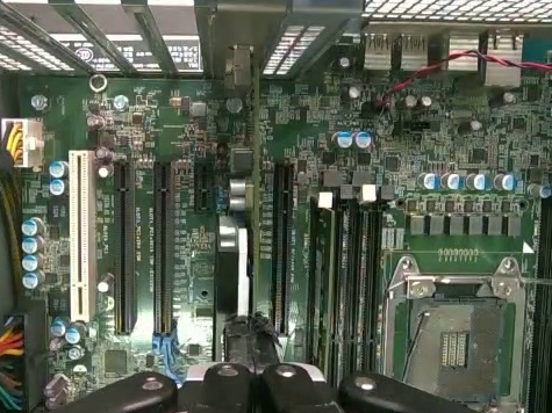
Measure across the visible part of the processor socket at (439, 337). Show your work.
True span ~ 7.7 cm
Opposite edges: (383, 336), (523, 340)
Span in pixels = sqrt((523 - 383)**2 + (340 - 336)**2) = 140 px
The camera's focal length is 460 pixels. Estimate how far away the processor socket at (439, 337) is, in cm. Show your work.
Depth = focal length * true span / span in pixels = 460 * 7.7 / 140 = 25.3 cm
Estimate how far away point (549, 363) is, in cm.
24.6
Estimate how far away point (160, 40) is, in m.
0.166
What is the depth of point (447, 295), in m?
0.242
